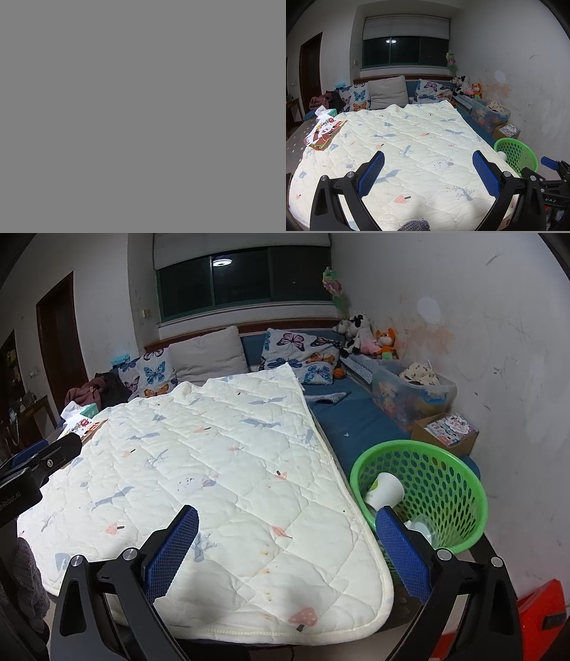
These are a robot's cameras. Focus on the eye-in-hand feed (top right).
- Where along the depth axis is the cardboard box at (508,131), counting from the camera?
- 874mm
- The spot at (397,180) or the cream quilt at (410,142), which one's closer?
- the spot at (397,180)
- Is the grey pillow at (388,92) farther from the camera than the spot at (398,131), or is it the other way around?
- the grey pillow at (388,92)
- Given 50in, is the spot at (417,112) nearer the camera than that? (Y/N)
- Y
